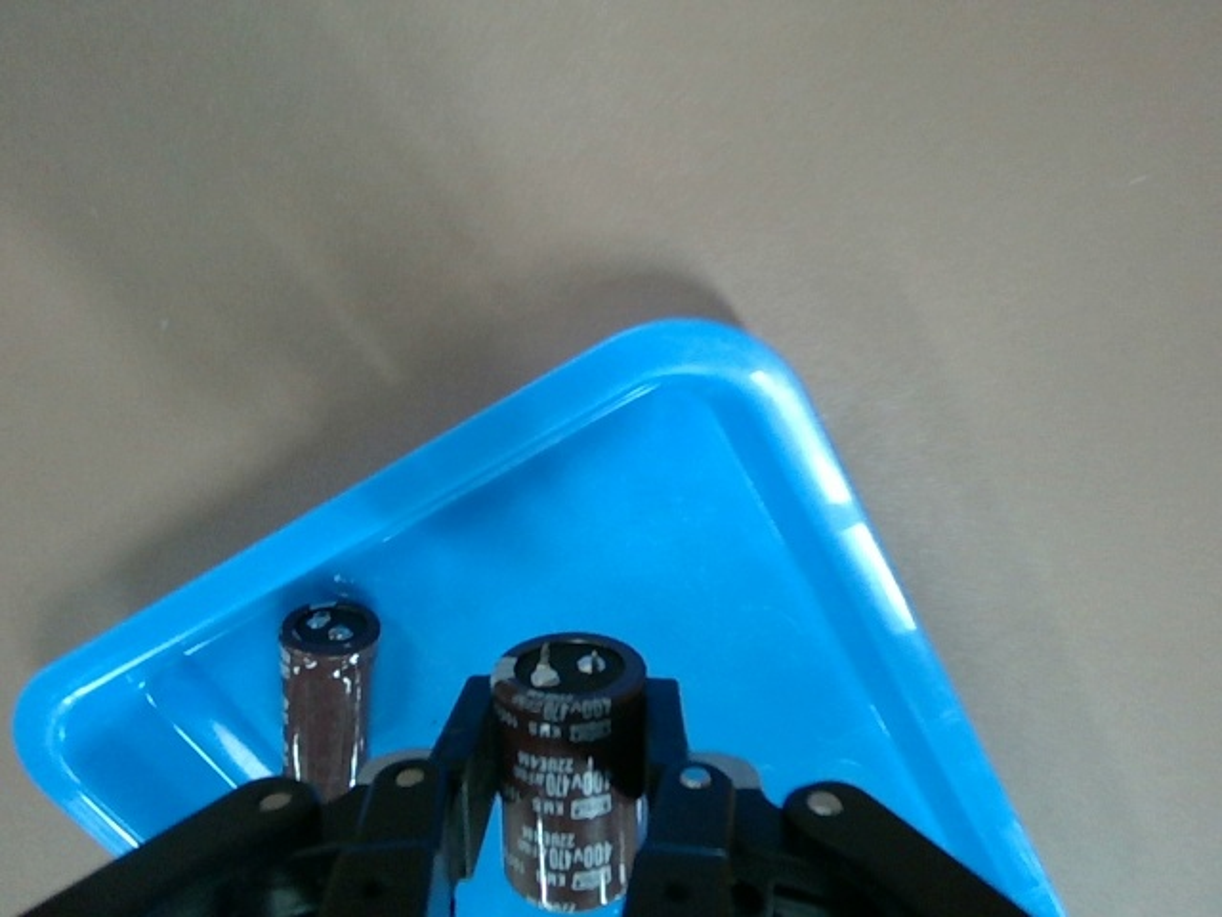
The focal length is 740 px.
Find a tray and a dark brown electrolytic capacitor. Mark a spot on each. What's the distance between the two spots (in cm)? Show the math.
Tray: at (655, 497), depth ≈ 22.9 cm
Dark brown electrolytic capacitor: at (329, 640), depth ≈ 22.3 cm
Gap across the image ≈ 10.8 cm
Depth gap = 22.9 - 22.3 = 0.6 cm
Total distance = sqrt(gap across the image^2 + depth gap^2) = sqrt(10.8^2 + 0.6^2) = 10.8 cm
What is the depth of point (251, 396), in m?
0.218
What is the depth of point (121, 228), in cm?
20.1
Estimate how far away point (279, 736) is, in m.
0.260
